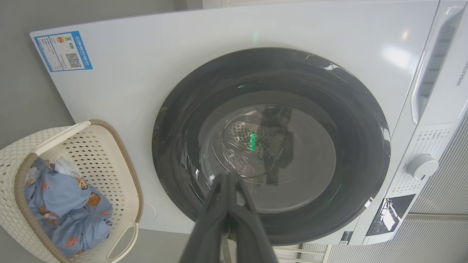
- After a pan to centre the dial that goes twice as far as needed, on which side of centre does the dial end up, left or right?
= left
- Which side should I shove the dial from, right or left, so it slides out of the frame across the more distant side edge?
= right
